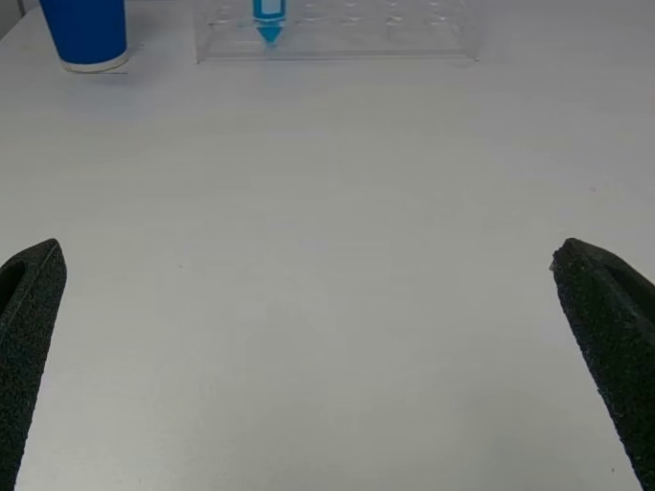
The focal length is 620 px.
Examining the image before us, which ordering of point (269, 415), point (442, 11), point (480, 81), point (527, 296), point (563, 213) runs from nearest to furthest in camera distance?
1. point (269, 415)
2. point (527, 296)
3. point (563, 213)
4. point (480, 81)
5. point (442, 11)

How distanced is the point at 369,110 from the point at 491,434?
0.287 metres

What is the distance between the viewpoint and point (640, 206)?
1.252 feet

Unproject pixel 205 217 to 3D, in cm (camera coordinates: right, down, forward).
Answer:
(-7.2, -1.6, 35.9)

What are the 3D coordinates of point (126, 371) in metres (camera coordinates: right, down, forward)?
(-0.090, 0.056, 0.265)

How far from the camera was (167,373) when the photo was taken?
266mm

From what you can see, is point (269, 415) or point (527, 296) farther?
point (527, 296)

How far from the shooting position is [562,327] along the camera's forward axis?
0.979 ft

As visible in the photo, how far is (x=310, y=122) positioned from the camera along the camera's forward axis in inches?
18.01

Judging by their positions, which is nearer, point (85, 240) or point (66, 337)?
point (66, 337)

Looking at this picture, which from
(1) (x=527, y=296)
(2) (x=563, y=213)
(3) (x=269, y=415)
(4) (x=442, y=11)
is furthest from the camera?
(4) (x=442, y=11)

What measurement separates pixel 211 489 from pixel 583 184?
0.294 m

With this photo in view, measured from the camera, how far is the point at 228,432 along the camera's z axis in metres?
0.243

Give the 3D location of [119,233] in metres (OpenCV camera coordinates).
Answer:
(-0.119, -0.007, 0.344)

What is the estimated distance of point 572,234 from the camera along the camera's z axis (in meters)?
0.358

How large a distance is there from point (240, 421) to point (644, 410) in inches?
7.06

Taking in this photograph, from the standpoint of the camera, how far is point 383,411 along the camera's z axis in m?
0.256

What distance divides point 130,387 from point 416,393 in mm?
123

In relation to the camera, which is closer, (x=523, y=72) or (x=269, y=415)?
(x=269, y=415)

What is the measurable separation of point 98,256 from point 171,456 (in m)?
0.138

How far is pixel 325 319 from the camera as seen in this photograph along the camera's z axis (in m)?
0.296

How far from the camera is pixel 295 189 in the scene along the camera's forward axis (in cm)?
38.6

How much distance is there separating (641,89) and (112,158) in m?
0.406
